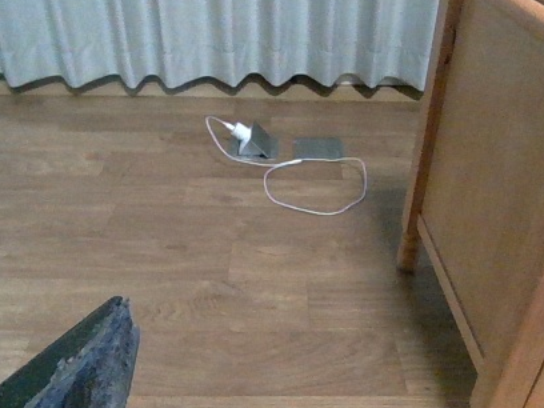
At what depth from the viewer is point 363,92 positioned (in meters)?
1.68

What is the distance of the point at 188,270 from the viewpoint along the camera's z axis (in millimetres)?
948

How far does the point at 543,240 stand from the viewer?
1.429 feet

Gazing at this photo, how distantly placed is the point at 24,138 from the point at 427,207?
1029 millimetres

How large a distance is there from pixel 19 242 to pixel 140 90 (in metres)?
0.76

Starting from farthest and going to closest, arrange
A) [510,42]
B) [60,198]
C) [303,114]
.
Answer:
[303,114], [60,198], [510,42]

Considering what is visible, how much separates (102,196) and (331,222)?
0.49 m

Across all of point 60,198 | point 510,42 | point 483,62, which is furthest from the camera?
point 60,198

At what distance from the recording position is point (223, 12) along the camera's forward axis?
1495mm

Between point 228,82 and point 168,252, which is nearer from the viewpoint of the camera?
point 168,252

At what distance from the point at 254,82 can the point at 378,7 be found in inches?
17.66

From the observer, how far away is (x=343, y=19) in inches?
60.17

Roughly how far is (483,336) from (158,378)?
443 millimetres

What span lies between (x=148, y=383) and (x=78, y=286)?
0.845ft

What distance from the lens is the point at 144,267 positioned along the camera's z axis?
3.131ft

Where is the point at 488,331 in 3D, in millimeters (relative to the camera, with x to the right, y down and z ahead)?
(238, 140, 569)

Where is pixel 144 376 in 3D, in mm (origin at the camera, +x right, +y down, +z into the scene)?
(-179, 244, 755)

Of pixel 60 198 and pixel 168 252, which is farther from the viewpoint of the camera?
pixel 60 198

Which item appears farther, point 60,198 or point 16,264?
point 60,198

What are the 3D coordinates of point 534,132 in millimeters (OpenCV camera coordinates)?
(228, -62, 452)

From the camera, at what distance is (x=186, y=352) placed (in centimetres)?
79.1

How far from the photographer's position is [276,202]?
1131 mm

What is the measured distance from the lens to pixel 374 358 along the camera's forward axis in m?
0.78
